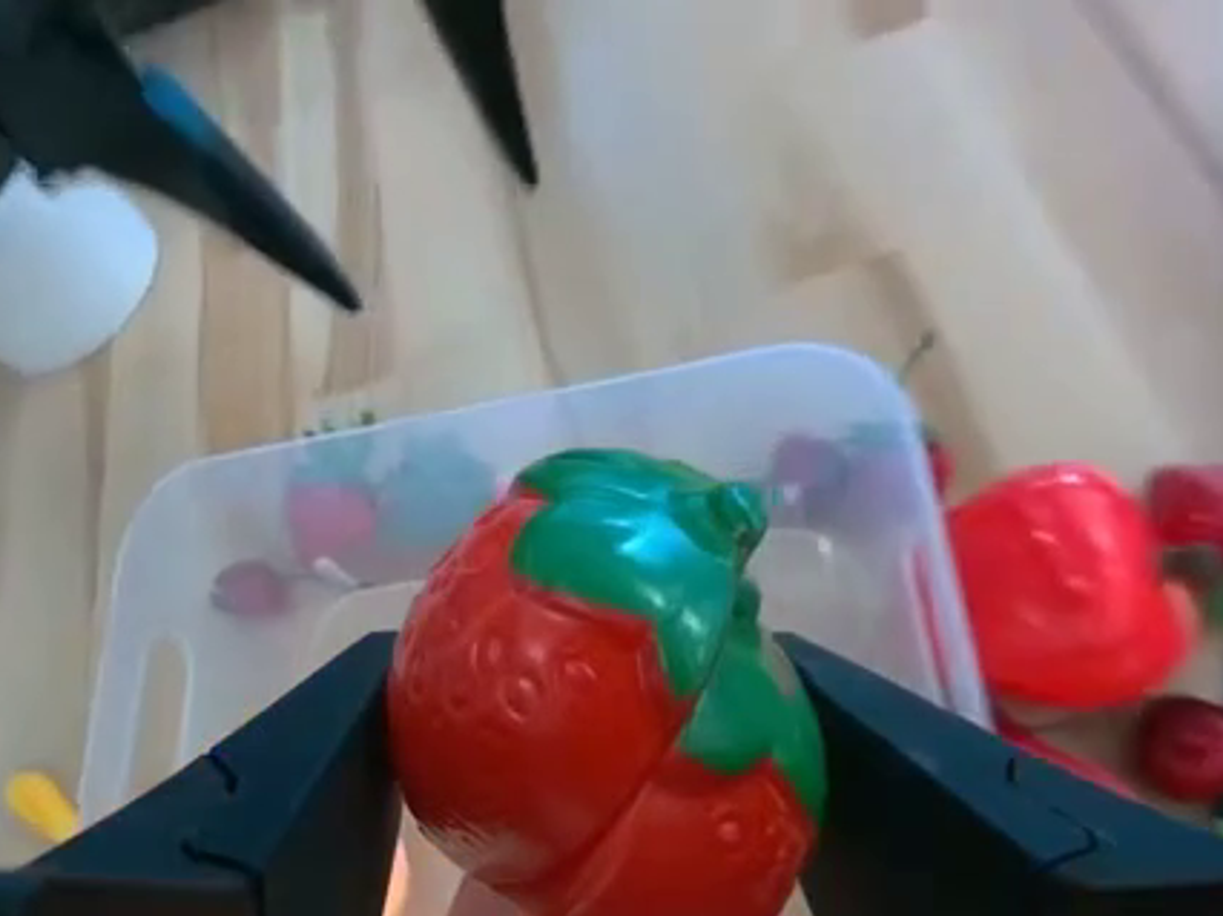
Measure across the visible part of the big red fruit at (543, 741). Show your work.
True span ~ 3.7 cm
Endpoints: (401, 776), (797, 679)
Apparent span = sqrt((797 - 401)**2 + (776 - 679)**2) = 408 px
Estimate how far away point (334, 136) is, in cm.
41.9
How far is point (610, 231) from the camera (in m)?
0.343
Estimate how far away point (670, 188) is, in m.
0.342
